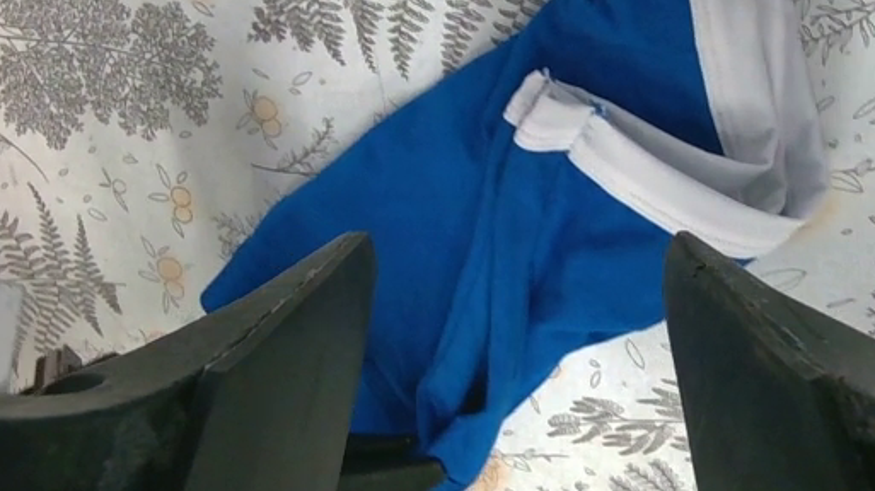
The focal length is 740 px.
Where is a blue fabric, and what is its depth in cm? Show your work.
Location: (519, 261)
Edges: (411, 103), (612, 336)
Size in pixels = √((612 - 411)² + (336 - 103)²) = 308 px
Real size ≈ 10.9 cm
Depth = focal length × real size / size in pixels = 740 × 10.9 / 308 = 26.2 cm
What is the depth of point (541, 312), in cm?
26.2
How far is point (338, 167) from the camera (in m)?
0.274
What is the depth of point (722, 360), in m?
0.104
